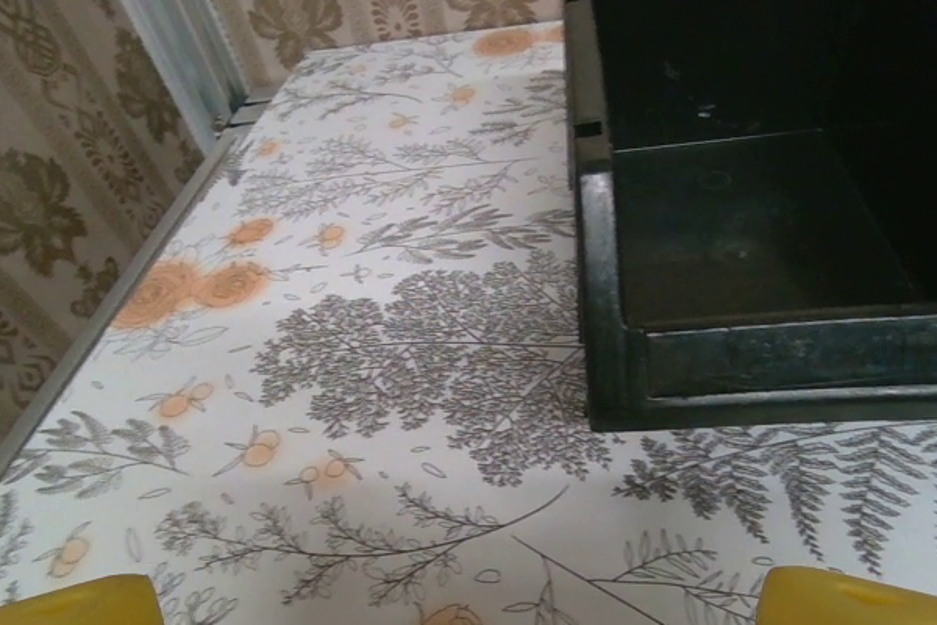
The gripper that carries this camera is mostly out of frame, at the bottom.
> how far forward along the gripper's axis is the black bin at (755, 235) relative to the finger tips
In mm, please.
161 millimeters
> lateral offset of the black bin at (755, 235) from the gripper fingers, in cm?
11.5 centimeters to the right
